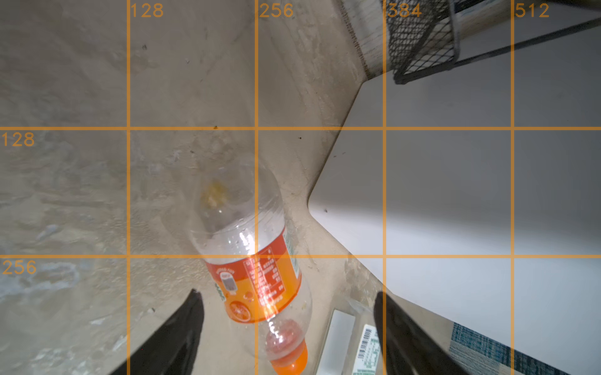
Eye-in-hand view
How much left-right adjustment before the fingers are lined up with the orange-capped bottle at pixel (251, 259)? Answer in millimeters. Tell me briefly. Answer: Maybe 20 millimetres left.
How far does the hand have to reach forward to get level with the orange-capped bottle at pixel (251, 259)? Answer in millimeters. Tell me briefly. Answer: About 25 millimetres, forward only.
